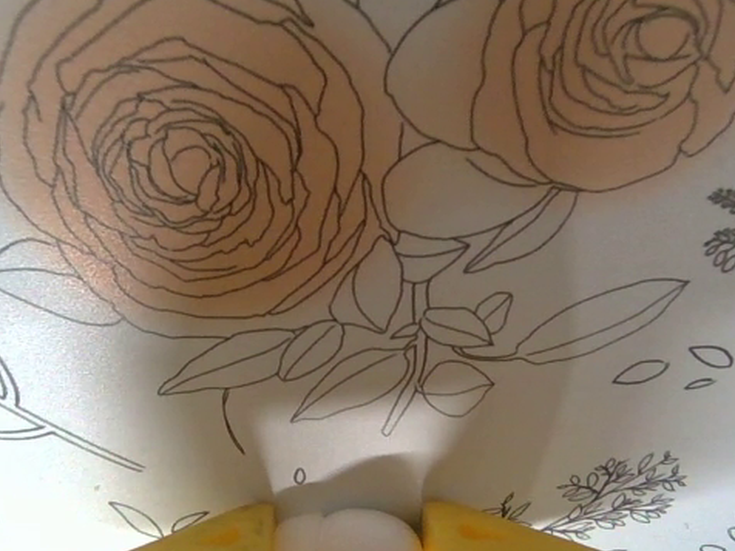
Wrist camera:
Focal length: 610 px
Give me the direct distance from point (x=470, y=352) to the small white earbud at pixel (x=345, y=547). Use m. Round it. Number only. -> 0.03
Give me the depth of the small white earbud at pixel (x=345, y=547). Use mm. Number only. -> 81
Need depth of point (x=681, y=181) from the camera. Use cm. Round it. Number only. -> 6
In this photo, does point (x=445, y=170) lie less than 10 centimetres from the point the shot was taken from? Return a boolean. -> true
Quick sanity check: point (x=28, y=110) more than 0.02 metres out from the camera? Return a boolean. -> true
